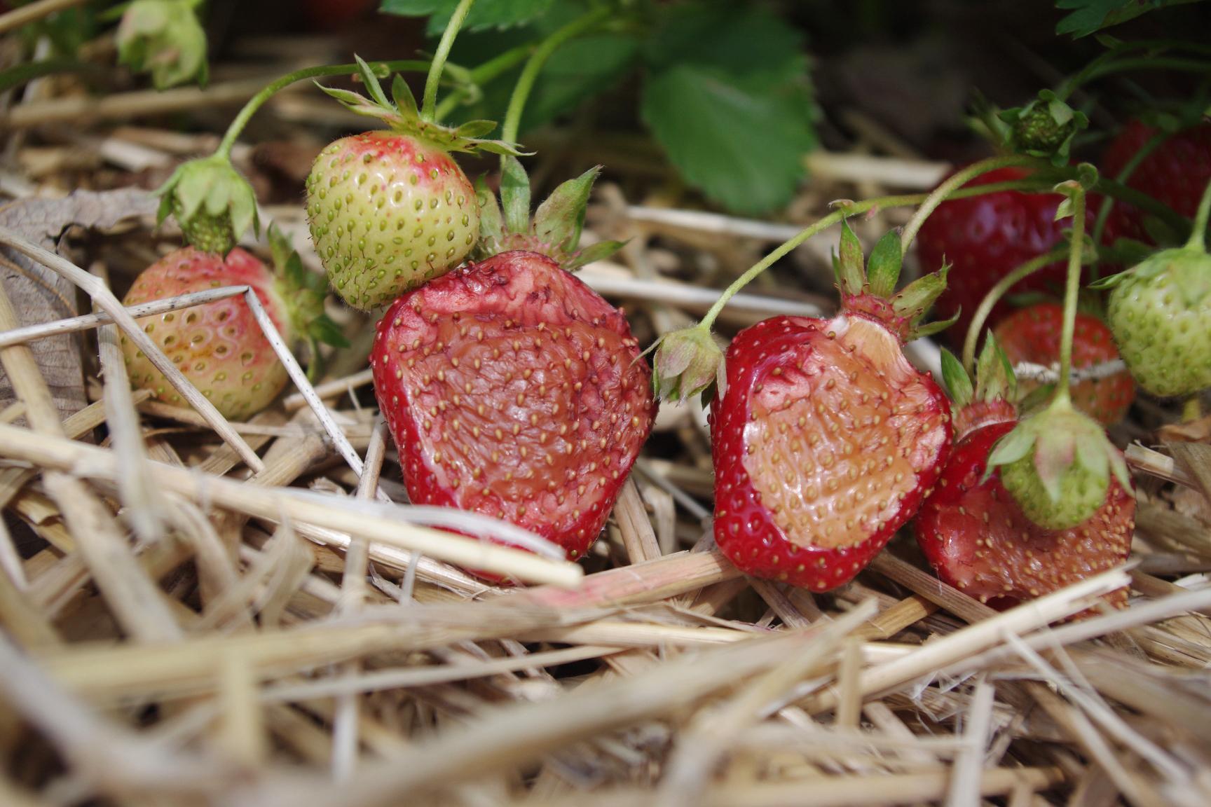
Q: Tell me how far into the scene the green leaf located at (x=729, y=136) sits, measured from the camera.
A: 21.9 cm
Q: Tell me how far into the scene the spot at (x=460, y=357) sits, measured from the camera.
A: 14.7 cm
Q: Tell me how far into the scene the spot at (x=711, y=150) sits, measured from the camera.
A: 21.6 cm
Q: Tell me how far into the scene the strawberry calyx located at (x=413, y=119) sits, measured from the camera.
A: 14.9 cm
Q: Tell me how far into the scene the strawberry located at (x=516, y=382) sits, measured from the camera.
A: 14.6 cm
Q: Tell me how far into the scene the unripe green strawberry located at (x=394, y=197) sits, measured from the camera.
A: 14.4 cm
